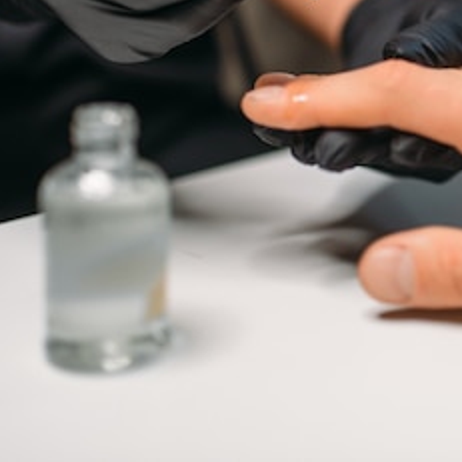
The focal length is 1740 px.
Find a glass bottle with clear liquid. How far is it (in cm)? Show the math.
Position in the image: (105, 247)
Edge pixels: (105, 103), (105, 371)
Size in pixels = 371 − 103 = 268 px
True size ≈ 10.1 cm
Depth = focal length × true size / size in pixels = 1740 × 10.1 / 268 = 65.6 cm
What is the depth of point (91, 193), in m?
0.648
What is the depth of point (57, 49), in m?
1.054
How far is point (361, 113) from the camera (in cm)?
74.0
